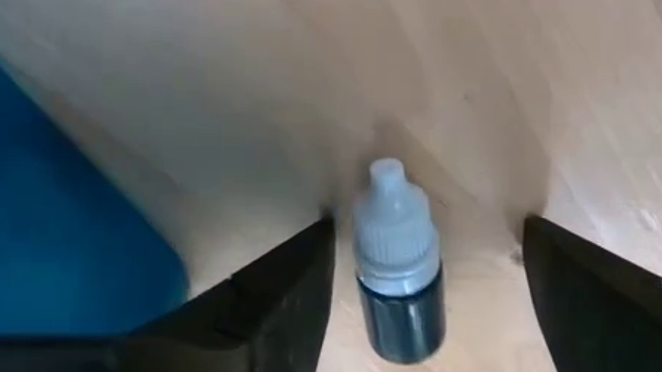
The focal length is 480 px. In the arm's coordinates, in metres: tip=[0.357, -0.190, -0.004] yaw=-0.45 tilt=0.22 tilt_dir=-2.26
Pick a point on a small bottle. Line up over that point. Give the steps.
Small bottle: pixel (395, 231)
Spot straight below the gripper: (436, 241)
Offset right in the picture ≈ -0.009 m
Offset up in the picture ≈ 0.018 m
Picture right, in the arm's axes = (cos(yaw), sin(yaw)) = (cos(-0.45), sin(-0.45)) = (0.900, -0.435)
Picture up, in the arm's axes = (-sin(yaw), cos(yaw)) = (0.435, 0.900)
Move = offset right × picture right + offset up × picture up = -0.009 × (0.900, -0.435) + 0.018 × (0.435, 0.900) = (0.000, 0.020) m
New position = tip + move = (0.357, -0.190) + (0.000, 0.020) = (0.357, -0.170) m
Length of the move = √(0.000² + 0.020²) = 0.02000 m
Lined up before the move (within 0.02 m)? 0.02000 ≥ 0.02, so no
